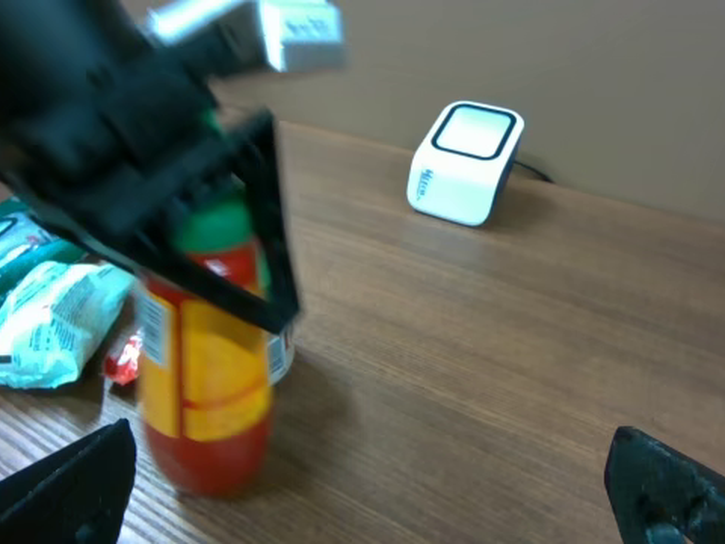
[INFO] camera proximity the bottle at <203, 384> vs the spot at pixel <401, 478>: the bottle at <203, 384>
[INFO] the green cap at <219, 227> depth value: 0.174 m
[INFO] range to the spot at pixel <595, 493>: 0.266 m
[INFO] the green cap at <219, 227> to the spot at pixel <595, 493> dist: 0.244 m
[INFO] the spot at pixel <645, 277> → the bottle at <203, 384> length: 0.404 m
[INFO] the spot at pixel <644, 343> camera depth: 0.367 m
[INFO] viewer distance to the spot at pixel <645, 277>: 0.439 m
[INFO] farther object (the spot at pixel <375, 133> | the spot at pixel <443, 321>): the spot at pixel <375, 133>
